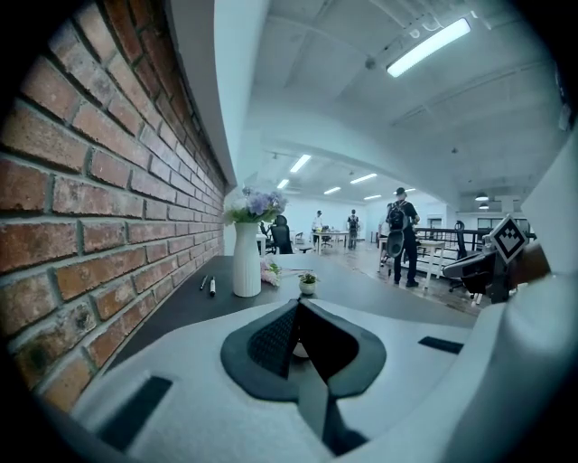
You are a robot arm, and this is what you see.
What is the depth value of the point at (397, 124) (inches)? Roughly 82.1 inches
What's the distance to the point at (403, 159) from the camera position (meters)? Roughly 2.354 meters
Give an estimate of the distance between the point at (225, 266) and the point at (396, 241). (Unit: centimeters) Roughly 247.0 centimeters
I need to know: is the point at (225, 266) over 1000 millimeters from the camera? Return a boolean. False
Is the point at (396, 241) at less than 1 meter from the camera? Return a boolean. False
